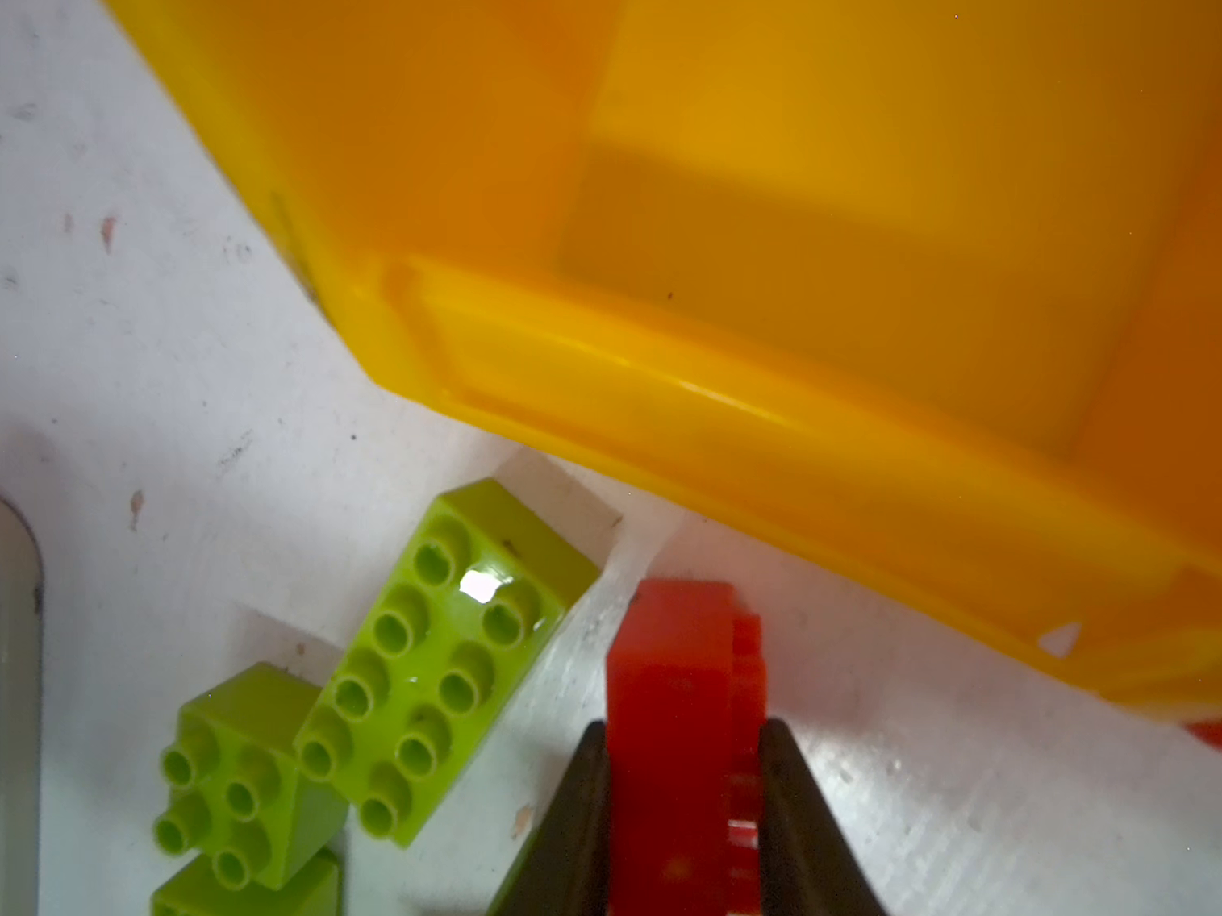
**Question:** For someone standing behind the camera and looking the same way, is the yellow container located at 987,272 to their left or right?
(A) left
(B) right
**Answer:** (B) right

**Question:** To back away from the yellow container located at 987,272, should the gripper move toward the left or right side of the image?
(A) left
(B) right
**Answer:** (A) left

